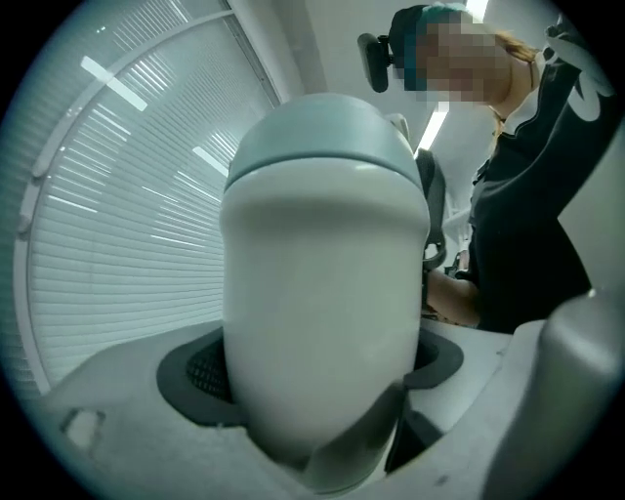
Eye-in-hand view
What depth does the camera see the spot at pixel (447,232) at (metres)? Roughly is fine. approximately 2.84 m
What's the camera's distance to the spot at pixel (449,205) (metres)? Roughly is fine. approximately 2.46 m
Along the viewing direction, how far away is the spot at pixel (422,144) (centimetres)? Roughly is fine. approximately 156 cm
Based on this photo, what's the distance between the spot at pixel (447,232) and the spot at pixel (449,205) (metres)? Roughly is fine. approximately 0.74 m
